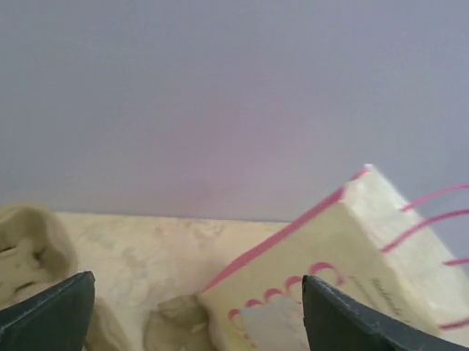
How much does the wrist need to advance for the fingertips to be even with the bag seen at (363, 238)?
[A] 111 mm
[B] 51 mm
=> [A] 111 mm
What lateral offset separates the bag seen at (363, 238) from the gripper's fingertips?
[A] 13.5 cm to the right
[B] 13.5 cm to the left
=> [A] 13.5 cm to the right
